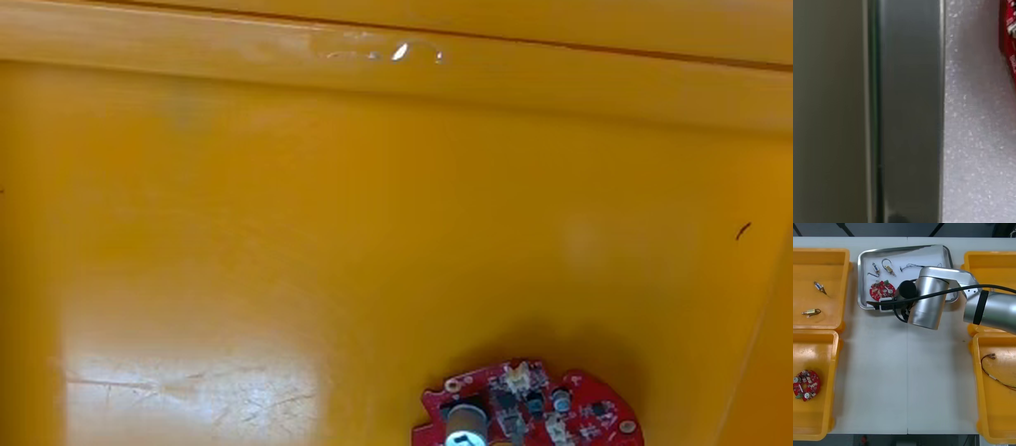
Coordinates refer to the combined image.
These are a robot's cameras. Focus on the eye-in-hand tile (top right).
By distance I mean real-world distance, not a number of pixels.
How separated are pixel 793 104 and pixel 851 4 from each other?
28 mm

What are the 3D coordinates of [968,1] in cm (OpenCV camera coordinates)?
(1.9, -3.3, 13.1)

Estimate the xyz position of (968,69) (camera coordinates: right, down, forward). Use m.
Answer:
(0.020, -0.013, 0.136)

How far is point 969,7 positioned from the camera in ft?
0.43

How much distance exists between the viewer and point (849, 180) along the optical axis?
0.11 metres

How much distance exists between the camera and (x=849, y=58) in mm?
107

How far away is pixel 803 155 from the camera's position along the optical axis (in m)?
0.11

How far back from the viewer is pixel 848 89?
0.11m

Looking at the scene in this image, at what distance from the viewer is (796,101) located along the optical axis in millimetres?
103

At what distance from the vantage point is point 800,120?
10.4cm

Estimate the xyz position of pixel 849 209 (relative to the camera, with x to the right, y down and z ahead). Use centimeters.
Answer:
(-1.5, 2.6, 11.3)

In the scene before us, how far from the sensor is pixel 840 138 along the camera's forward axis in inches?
4.29

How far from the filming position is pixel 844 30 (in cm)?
10.5
